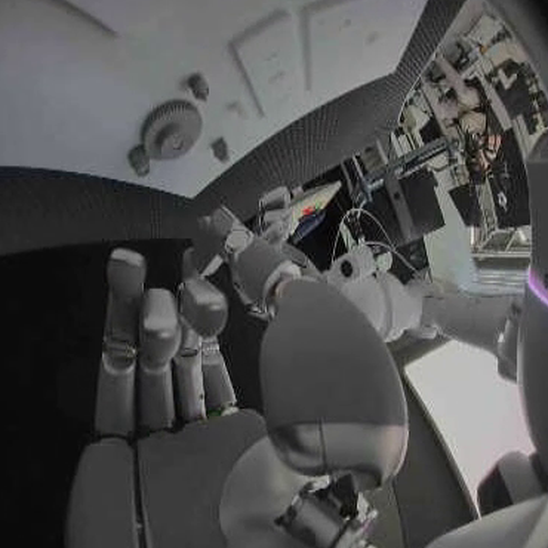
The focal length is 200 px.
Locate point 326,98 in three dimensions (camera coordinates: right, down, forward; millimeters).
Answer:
(84, -206, 254)

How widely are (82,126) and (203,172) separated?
0.20m

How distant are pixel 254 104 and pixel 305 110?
0.10 m

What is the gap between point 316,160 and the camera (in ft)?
1.67

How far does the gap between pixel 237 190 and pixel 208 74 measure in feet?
0.96

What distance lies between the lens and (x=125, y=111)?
0.363 ft

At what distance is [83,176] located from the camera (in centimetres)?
12.8

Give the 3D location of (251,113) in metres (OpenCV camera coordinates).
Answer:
(-0.022, -0.156, 0.214)

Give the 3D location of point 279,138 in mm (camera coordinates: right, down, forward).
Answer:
(14, -183, 314)

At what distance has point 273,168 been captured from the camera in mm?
417

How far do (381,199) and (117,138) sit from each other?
1.40 m

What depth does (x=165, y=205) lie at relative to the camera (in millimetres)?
292

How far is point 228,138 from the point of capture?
0.24 metres

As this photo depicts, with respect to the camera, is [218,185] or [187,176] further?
[218,185]

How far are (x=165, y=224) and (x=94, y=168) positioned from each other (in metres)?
0.23

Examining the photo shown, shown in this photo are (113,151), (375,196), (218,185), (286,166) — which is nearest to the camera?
(113,151)

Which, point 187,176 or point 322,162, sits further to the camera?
point 322,162

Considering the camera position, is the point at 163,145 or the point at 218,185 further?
the point at 218,185

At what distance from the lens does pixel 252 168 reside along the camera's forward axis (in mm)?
365

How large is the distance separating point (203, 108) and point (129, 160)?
85 mm

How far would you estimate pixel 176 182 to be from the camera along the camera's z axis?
0.846 ft

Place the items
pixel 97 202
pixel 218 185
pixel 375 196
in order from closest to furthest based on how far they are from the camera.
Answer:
pixel 97 202 → pixel 218 185 → pixel 375 196

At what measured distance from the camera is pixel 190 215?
39.7 cm
